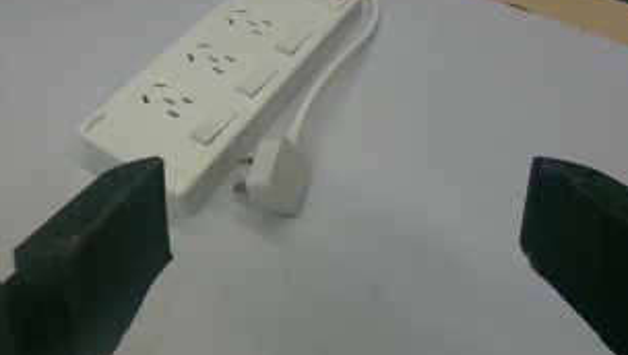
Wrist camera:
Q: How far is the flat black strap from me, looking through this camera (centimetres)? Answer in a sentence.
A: There isn't a flat black strap in this view.
Q: At which pixel can you see the plug, and how far away, in centimetres?
A: 277,180, 24.3 cm
